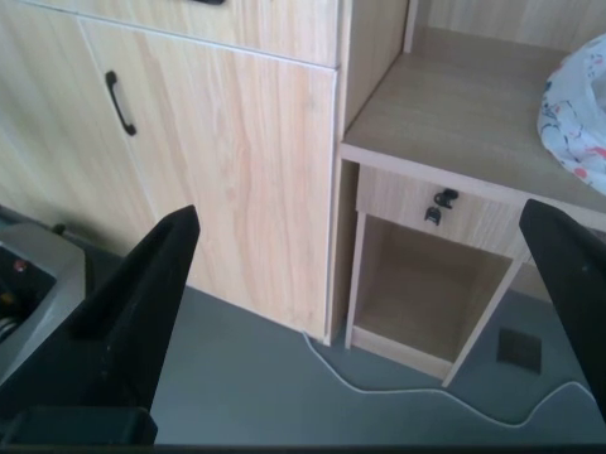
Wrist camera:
Range to point (x=320, y=242) in millimetres? Leave out the unit.
818
Now determine: point (x=207, y=271) or point (x=250, y=140), which is farther from the camera?
point (x=207, y=271)
At what distance from the camera does point (x=232, y=333) appear in millimetres? Leave out the unit.
1179
